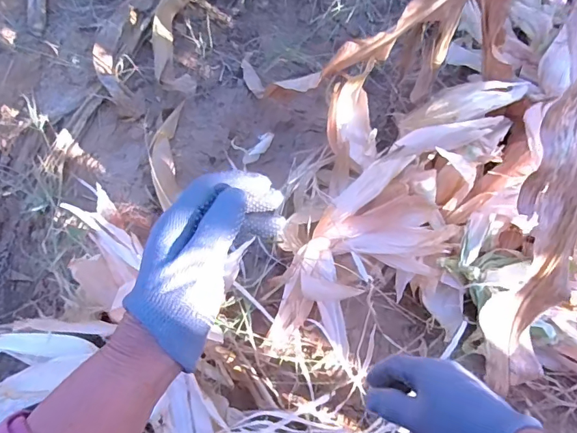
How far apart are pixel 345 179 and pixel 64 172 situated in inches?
20.76

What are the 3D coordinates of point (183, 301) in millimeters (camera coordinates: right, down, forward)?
(-62, 51, 269)

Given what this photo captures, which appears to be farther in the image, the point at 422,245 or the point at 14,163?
the point at 14,163

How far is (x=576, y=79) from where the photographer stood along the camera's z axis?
0.306m

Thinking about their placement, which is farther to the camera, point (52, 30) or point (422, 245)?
point (52, 30)

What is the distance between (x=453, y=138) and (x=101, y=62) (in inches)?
26.56

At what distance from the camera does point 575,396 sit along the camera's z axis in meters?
0.684

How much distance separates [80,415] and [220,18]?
98.6 centimetres

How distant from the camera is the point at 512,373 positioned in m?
0.515

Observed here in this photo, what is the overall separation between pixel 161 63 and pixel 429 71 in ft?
1.769

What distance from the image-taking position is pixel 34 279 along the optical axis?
0.826 metres

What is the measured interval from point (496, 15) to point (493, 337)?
16.78 inches

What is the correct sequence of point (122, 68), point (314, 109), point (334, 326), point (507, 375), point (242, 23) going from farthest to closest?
point (242, 23) > point (314, 109) > point (122, 68) > point (334, 326) > point (507, 375)

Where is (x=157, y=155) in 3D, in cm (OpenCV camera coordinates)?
(-23.9, -11.1, 82.0)

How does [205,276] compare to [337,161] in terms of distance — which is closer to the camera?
[205,276]

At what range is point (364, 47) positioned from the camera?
0.611 metres

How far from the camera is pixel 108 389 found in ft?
0.870

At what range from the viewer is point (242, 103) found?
917 millimetres

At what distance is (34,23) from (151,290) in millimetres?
1048

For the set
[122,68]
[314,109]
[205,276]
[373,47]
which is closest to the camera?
[205,276]

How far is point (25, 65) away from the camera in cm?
102.5

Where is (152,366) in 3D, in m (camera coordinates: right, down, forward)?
(-0.081, 0.089, 0.271)

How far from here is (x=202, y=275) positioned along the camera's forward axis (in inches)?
10.82
